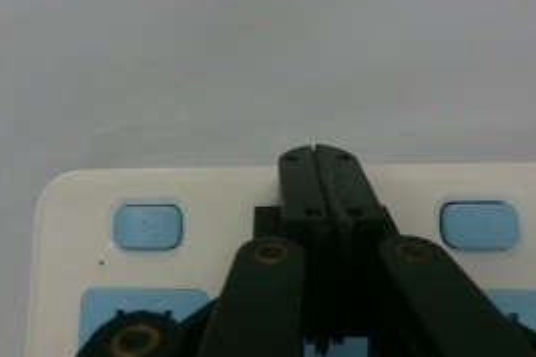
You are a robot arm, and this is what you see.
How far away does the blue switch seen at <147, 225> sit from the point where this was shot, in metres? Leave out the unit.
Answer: 0.114
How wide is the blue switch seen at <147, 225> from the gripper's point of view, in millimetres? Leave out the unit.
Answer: 11
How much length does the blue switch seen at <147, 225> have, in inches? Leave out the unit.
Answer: 0.7
